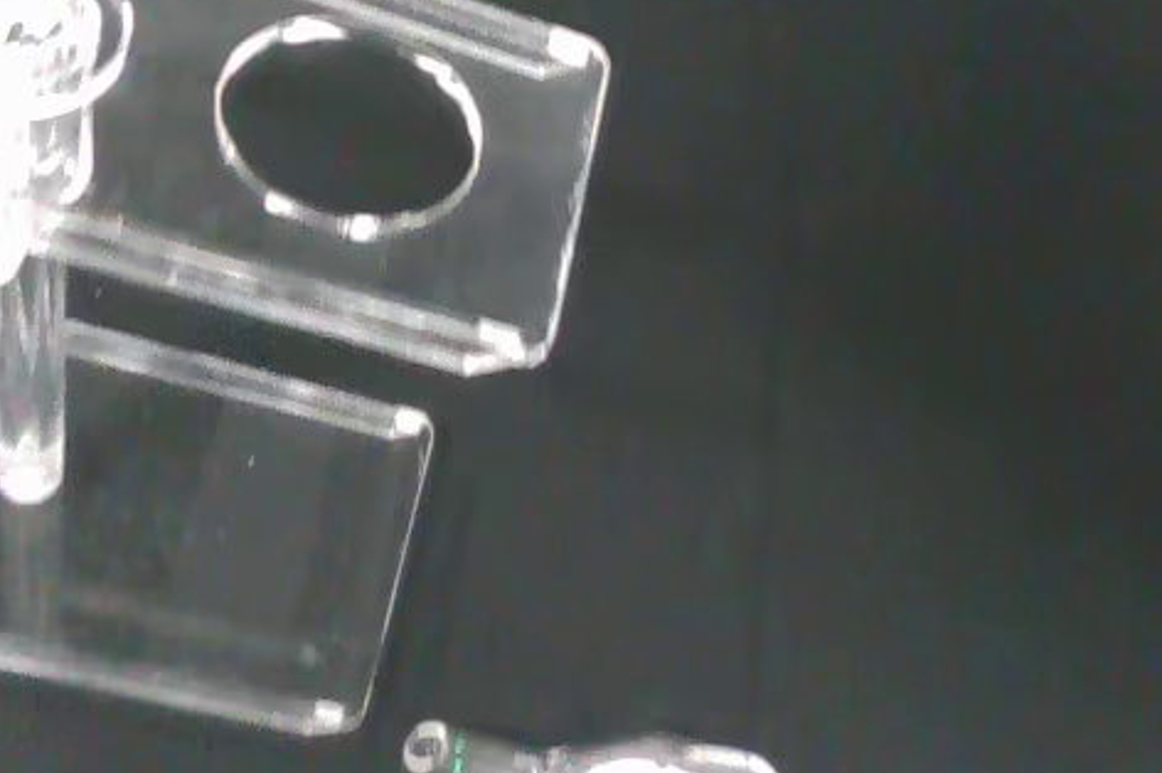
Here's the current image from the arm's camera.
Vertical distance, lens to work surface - 16 in
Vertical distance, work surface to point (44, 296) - 4 in
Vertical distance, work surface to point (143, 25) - 7 in
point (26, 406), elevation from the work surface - 2 in
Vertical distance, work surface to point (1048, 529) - 0 in
